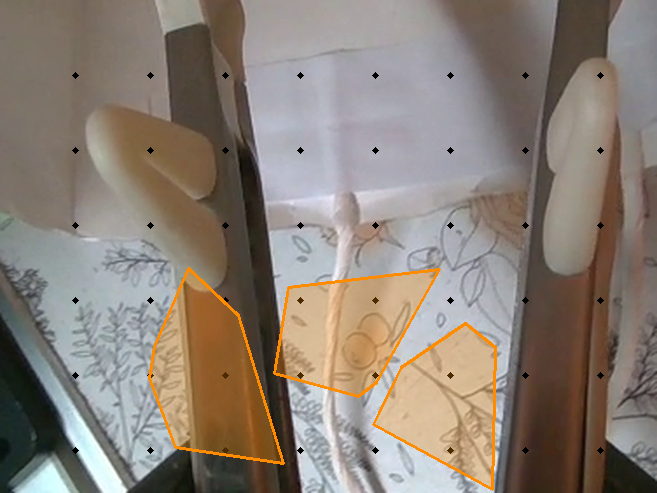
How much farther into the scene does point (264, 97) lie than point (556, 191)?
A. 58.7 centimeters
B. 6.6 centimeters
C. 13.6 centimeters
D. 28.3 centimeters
C.
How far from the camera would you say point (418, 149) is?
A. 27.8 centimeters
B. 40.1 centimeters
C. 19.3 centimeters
C.
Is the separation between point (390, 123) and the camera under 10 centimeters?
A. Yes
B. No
B.
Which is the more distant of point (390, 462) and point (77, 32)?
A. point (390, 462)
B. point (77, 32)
B.
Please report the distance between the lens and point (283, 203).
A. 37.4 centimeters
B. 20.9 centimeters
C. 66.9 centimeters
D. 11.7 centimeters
B.
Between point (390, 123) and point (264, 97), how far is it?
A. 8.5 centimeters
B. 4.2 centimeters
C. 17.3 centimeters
B.
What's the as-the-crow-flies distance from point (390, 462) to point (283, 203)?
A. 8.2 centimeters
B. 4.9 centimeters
A.
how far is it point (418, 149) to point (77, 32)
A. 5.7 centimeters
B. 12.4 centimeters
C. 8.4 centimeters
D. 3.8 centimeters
B.
